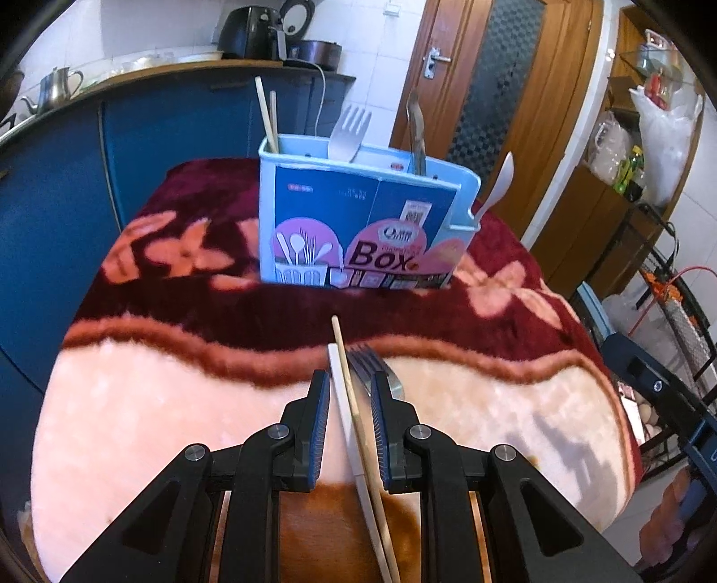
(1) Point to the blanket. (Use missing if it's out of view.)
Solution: (135, 404)
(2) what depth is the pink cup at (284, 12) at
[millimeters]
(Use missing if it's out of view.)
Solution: missing
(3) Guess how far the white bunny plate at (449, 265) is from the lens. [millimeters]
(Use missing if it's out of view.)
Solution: missing
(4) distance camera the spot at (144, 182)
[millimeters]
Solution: 433 millimeters
